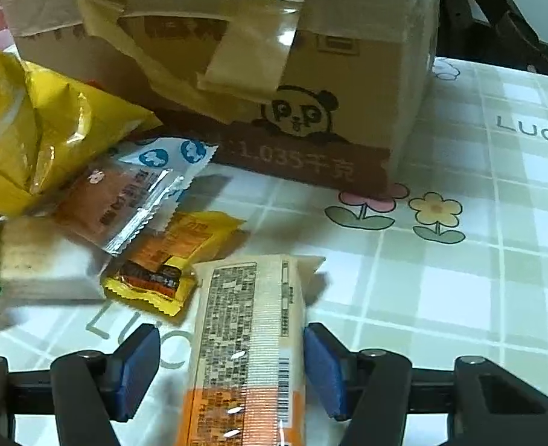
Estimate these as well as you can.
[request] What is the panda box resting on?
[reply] The panda box is on a light checked surface with a flower pattern.
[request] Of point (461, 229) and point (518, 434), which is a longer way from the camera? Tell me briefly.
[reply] Point (461, 229), I'd say.
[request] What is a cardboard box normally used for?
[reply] Storing or shipping goods
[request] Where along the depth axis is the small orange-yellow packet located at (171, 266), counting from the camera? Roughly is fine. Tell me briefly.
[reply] It's about 207mm away.
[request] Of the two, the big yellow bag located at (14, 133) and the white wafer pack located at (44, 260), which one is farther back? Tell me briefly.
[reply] Probably the white wafer pack.
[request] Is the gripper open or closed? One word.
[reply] Open
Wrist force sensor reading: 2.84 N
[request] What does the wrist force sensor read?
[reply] The wrist force sensor reads 2.84 N.
